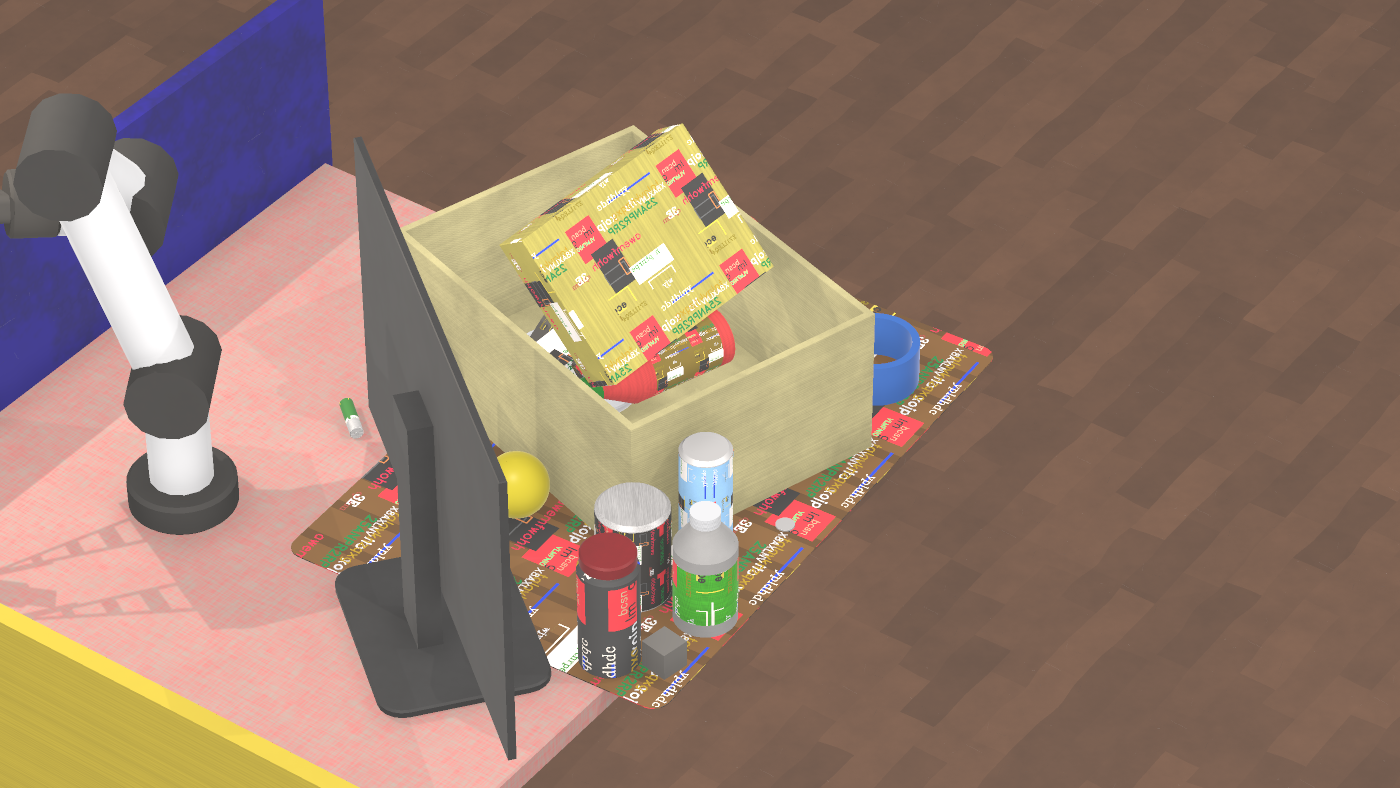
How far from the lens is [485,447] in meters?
4.212

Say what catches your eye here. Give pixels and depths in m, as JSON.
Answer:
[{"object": "ball", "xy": [524, 483], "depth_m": 4.716}, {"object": "jar", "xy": [608, 605], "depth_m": 4.510}]

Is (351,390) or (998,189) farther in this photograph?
(998,189)

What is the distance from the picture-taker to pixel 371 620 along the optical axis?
462.7 cm

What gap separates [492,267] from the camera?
495.3 cm

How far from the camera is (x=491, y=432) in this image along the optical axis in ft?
15.899

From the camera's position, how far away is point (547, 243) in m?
4.697

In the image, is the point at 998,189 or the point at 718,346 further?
the point at 998,189

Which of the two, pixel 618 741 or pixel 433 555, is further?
pixel 618 741

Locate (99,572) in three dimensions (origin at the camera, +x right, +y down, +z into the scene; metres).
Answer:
(-0.588, 0.175, 4.698)

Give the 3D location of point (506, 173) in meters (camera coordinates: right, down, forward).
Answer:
(-0.252, -0.287, 6.247)

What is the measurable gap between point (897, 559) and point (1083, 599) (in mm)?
226

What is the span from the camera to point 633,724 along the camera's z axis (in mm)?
5430

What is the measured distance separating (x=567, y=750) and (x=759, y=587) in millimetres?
776

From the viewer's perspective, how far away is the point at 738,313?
494.5 cm

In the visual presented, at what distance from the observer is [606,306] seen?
472.0 cm

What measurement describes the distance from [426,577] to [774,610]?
109.7 cm

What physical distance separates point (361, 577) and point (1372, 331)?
1.775 meters
